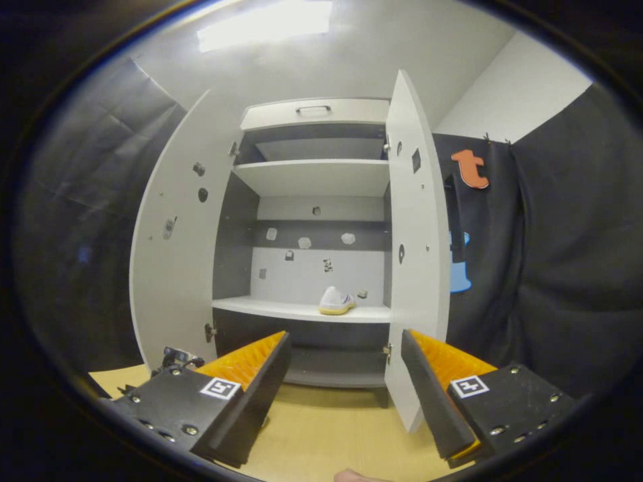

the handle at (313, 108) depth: 636 millimetres
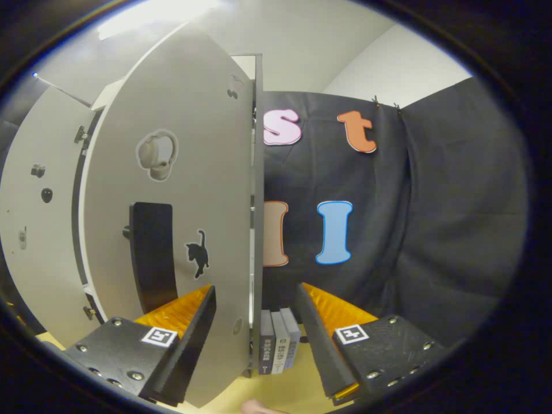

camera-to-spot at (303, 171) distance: 802 millimetres
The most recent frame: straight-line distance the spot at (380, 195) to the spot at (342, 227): 267 millimetres
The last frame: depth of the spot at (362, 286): 812 millimetres
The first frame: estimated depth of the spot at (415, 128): 297 millimetres
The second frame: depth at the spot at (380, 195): 796 millimetres
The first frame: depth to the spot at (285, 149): 782 millimetres
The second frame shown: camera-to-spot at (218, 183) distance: 242 millimetres
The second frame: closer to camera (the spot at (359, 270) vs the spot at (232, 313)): the spot at (232, 313)
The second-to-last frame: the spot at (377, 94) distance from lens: 1651 millimetres
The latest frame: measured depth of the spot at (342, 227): 794 millimetres
